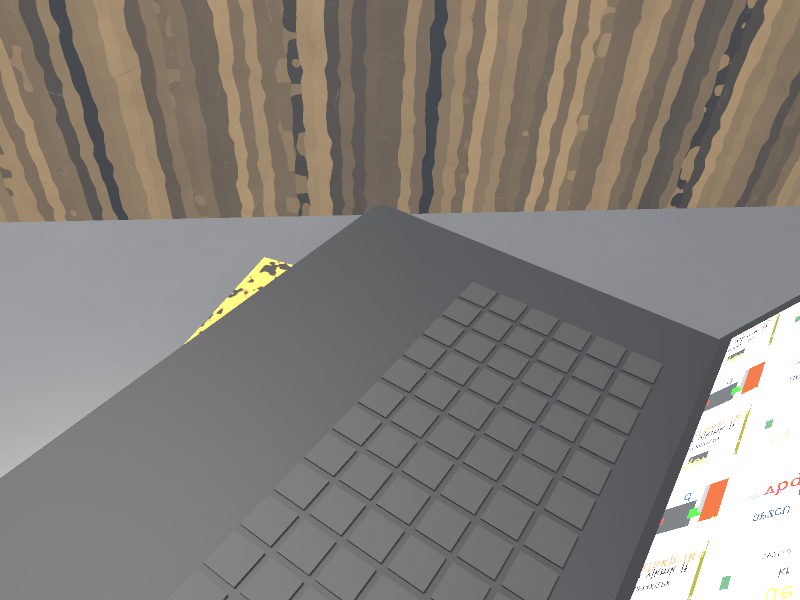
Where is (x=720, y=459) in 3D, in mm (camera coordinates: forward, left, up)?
(241, -125, -62)

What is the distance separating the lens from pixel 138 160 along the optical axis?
47.6cm

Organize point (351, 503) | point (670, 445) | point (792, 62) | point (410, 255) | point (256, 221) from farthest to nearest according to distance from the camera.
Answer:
point (792, 62) → point (256, 221) → point (410, 255) → point (670, 445) → point (351, 503)

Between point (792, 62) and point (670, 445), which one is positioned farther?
point (792, 62)

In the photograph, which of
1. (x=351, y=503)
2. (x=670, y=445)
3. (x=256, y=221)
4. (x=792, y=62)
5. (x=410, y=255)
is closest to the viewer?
(x=351, y=503)

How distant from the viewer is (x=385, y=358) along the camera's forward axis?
314mm

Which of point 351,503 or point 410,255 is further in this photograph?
point 410,255

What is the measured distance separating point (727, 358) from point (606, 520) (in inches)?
4.51

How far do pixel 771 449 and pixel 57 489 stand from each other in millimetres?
274

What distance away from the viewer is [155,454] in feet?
0.871

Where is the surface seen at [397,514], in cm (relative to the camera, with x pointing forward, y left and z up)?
(24.7, 0.1, -8.6)

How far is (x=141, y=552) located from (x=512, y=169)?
15.53 inches

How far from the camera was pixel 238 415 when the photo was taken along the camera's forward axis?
0.928 feet

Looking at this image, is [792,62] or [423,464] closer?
[423,464]

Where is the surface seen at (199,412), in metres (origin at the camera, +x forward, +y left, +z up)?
(0.283, 0.092, -0.052)

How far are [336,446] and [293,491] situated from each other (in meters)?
0.028

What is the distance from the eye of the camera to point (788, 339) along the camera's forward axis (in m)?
0.272

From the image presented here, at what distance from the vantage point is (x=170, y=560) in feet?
0.757

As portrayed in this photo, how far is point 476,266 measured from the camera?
37.4 centimetres

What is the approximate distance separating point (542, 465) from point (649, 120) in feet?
1.121

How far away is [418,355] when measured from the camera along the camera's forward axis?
31.5 centimetres

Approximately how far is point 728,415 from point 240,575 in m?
0.208

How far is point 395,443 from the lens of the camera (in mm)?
273
